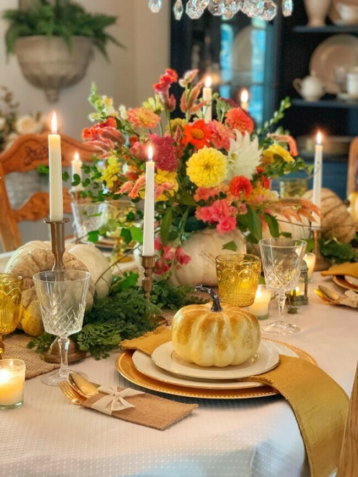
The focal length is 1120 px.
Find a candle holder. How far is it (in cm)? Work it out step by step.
Pixel: (59, 269)
Endpoints: (57, 221), (60, 361)
Span in the image = sqrt((60 - 57)^2 + (361 - 221)^2) = 140 px
True span: about 24.6 cm
Distance from the camera = focal length * true span / span in the image = 1120 * 24.6 / 140 = 196.8 cm
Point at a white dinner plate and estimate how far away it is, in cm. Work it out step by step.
Pixel: (174, 379)
Endpoints: (140, 371), (297, 356)
Span in the image = sqrt((297 - 140)^2 + (371 - 356)^2) = 158 px
True span: about 26.1 cm
Distance from the camera = focal length * true span / span in the image = 1120 * 26.1 / 158 = 185.0 cm
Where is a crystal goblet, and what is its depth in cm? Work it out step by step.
Pixel: (61, 310)
Endpoints: (56, 385), (63, 270)
Span in the image = sqrt((63 - 56)^2 + (385 - 270)^2) = 115 px
True span: about 19.1 cm
Distance from the camera = focal length * true span / span in the image = 1120 * 19.1 / 115 = 186.0 cm
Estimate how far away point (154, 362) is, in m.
1.897
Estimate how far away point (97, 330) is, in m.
2.041
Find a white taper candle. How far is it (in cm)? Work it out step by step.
Pixel: (148, 207)
Endpoints: (147, 256), (150, 146)
Span in the image = sqrt((150 - 147)^2 + (256 - 146)^2) = 110 px
True span: about 20.7 cm
Distance from the camera = focal length * true span / span in the image = 1120 * 20.7 / 110 = 210.8 cm
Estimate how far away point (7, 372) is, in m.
1.757
